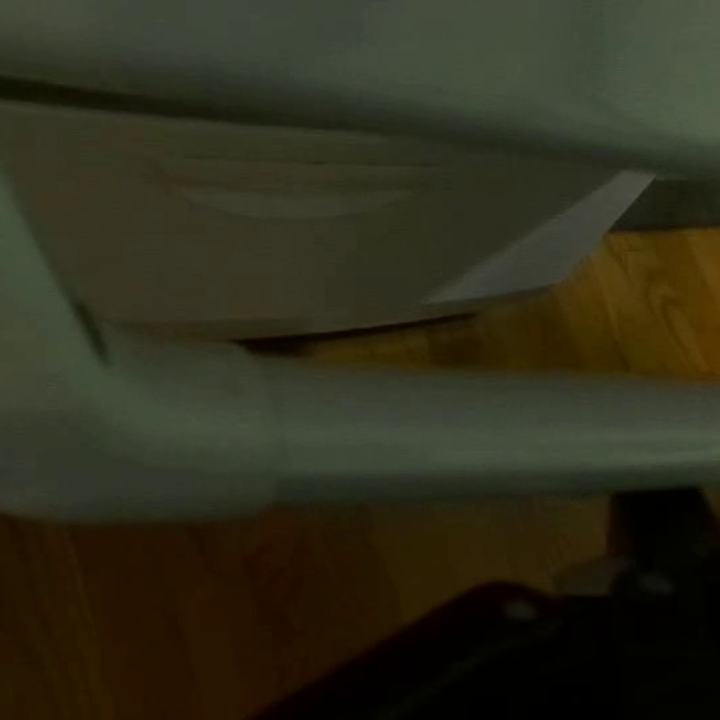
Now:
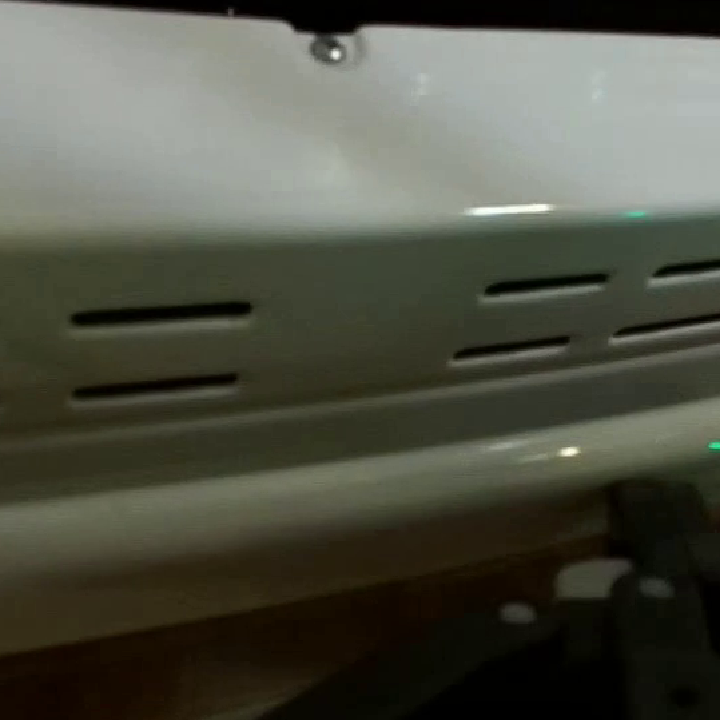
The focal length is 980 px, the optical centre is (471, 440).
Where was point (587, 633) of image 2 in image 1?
on the gripper
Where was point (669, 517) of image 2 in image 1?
on the gripper
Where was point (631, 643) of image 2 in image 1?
on the gripper
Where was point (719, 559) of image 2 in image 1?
on the gripper
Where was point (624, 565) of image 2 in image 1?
on the gripper
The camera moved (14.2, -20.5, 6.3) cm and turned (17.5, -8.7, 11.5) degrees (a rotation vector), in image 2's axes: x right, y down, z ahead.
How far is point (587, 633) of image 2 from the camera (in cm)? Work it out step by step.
Match in image 1: it moves with the camera, so can't triangulate
Depth: about 12.5 cm
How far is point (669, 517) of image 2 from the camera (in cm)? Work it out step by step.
Match in image 1: it moves with the camera, so can't triangulate
Depth: about 15.0 cm
